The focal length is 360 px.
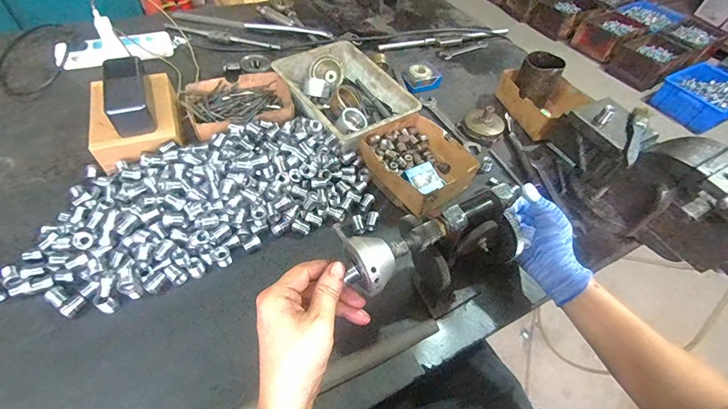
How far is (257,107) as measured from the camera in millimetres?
636

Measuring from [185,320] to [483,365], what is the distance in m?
0.415

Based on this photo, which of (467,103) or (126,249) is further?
(467,103)

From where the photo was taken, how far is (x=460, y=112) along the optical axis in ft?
2.440

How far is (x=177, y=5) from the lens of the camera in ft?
6.401

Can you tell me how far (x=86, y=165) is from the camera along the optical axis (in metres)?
0.554

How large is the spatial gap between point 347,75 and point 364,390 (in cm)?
58.1

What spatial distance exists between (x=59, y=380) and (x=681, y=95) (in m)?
2.632

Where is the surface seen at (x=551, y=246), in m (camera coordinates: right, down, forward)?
(0.229, 0.051, 0.433)

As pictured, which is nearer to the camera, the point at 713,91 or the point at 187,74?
the point at 187,74

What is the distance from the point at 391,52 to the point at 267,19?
1.027 feet

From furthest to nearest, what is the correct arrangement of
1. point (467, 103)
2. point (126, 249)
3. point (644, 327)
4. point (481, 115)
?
point (467, 103), point (481, 115), point (126, 249), point (644, 327)

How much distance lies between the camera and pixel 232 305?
45.6cm

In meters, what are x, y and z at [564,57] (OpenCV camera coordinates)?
(1.233, -0.906, 2.181)

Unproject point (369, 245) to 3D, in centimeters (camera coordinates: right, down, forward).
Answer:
(0.5, 3.5, 30.2)

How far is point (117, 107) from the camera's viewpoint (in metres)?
0.503

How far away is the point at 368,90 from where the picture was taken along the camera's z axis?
0.701 metres

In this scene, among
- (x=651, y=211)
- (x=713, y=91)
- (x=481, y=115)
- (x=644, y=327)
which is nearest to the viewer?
(x=644, y=327)

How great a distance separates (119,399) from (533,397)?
100.7cm

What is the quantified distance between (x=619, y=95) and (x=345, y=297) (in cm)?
248.4

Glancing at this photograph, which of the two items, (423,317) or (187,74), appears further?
(187,74)

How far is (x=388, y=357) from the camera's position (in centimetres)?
41.9

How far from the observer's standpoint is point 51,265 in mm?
436
